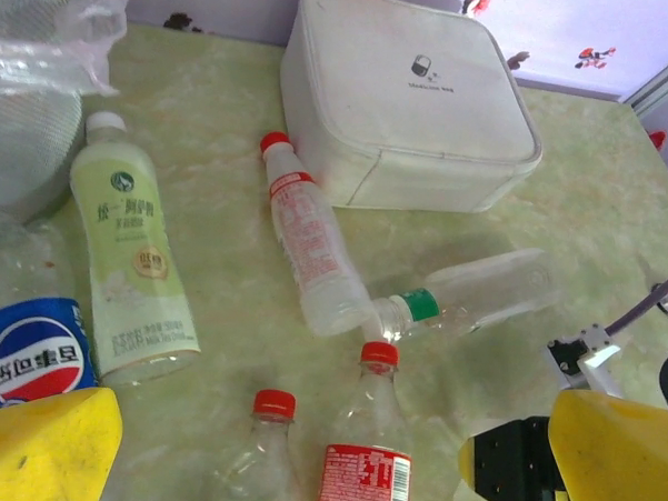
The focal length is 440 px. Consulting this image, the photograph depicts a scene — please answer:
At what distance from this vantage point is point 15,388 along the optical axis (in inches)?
9.65

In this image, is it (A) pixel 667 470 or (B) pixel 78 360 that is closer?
(A) pixel 667 470

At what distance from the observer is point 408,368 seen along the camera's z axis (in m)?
0.399

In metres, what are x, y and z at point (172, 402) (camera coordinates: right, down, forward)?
(-0.119, 0.112, 0.319)

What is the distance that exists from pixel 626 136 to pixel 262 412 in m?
0.747

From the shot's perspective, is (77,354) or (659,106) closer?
(77,354)

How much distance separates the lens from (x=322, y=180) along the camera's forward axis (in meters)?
0.415

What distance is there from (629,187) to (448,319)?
468 millimetres

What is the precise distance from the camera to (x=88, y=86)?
0.722 feet

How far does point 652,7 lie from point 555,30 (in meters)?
0.141

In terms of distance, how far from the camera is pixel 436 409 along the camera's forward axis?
39.0 centimetres

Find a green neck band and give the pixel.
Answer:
[421, 304]

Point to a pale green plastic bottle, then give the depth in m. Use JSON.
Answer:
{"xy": [129, 280], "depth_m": 0.288}

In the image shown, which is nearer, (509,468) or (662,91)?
(509,468)

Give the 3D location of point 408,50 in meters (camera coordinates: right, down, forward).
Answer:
(0.079, -0.212, 0.461)

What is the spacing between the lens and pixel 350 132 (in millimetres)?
376

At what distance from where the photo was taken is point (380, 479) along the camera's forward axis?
0.937ft

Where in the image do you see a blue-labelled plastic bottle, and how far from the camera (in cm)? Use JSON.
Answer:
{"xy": [35, 353], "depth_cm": 25.2}

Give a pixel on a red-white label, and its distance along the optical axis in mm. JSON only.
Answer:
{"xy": [312, 253], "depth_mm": 356}

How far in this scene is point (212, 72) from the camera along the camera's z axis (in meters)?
0.474

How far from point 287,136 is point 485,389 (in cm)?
32.4
